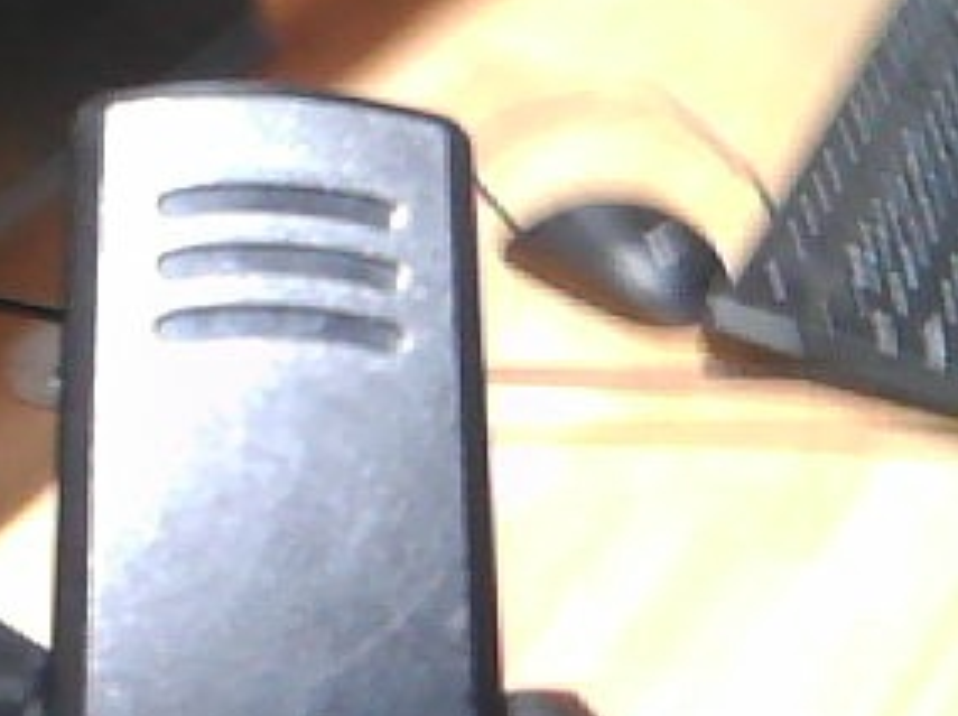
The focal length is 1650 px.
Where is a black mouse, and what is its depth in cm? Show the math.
Position in the image: (626, 257)
Opposite edges: (542, 218), (707, 293)
Span in the image = sqrt((707 - 542)^2 + (293 - 218)^2) = 181 px
Actual span: about 8.2 cm
Depth = focal length * actual span / span in the image = 1650 * 8.2 / 181 = 74.8 cm
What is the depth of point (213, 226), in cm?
11.4
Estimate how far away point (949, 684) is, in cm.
56.0
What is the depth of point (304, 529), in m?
0.10
